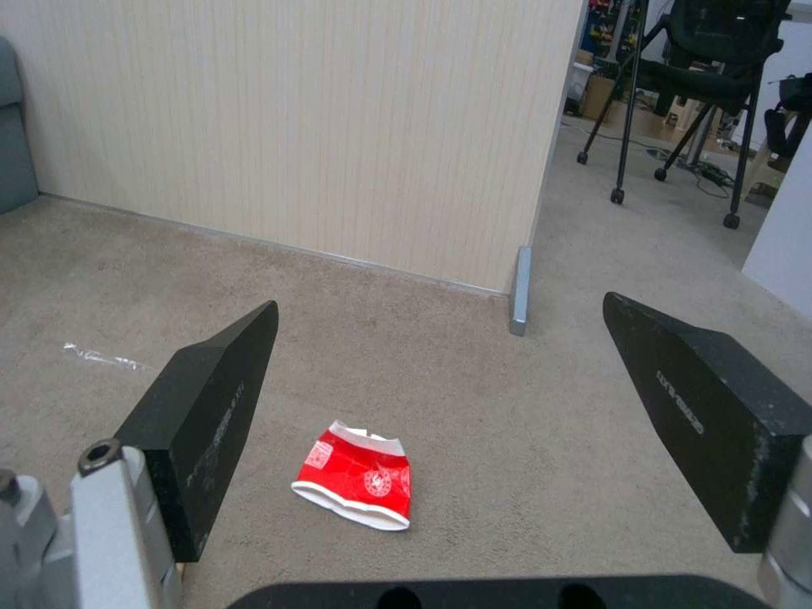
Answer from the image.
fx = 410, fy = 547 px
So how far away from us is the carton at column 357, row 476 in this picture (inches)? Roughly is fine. About 23 in.
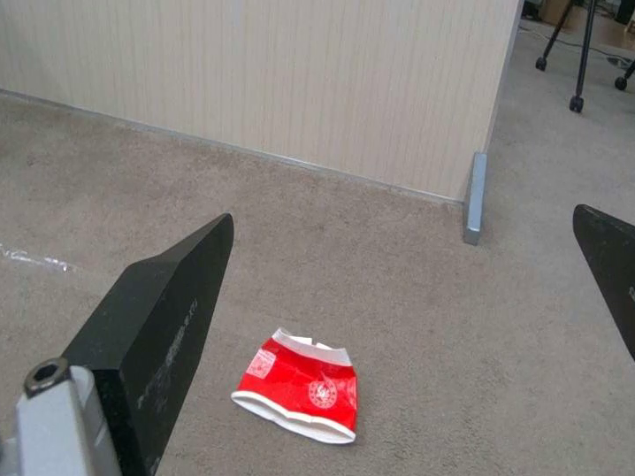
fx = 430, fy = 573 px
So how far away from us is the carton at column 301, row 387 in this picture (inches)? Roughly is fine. About 23 in.
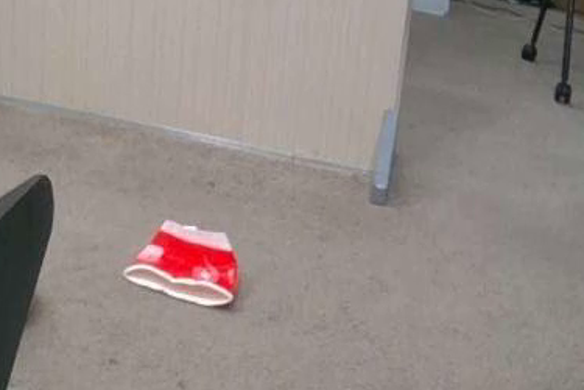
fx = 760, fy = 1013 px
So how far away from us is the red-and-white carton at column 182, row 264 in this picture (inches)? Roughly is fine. About 44 in.
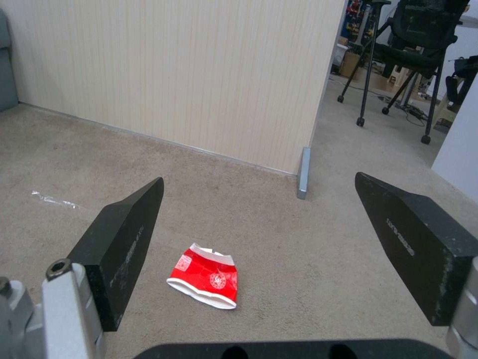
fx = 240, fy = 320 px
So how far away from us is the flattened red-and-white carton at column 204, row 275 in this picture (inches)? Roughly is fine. About 23 in.
